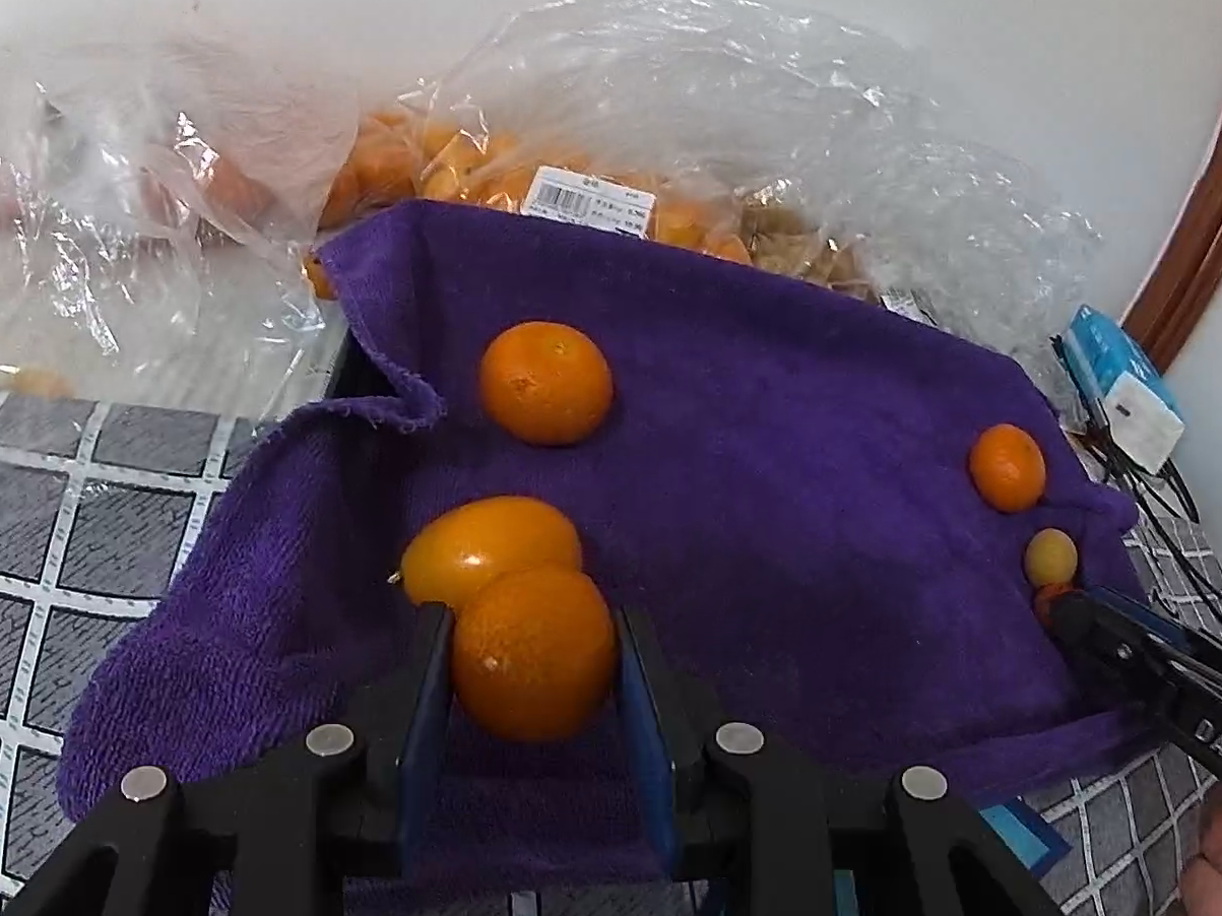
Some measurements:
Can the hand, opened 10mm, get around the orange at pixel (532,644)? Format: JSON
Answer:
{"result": false}
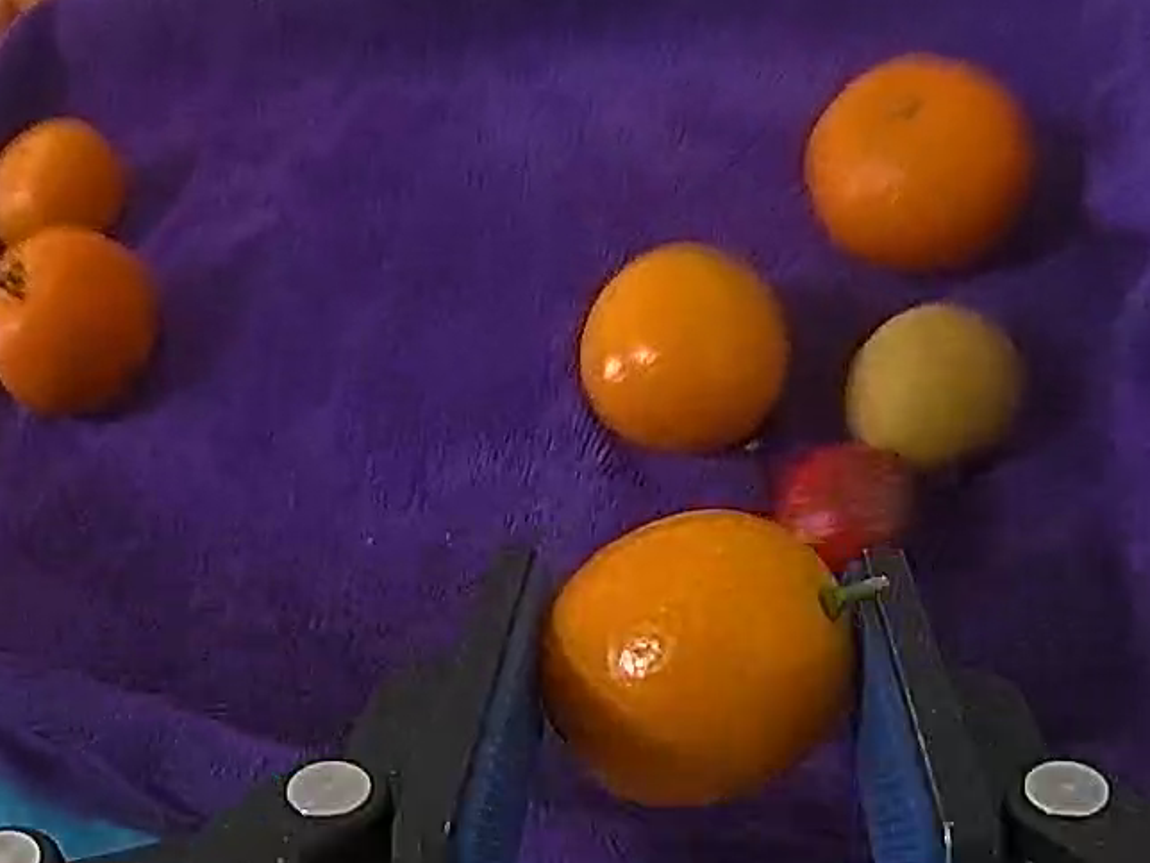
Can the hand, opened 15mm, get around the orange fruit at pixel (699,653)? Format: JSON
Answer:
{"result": false}
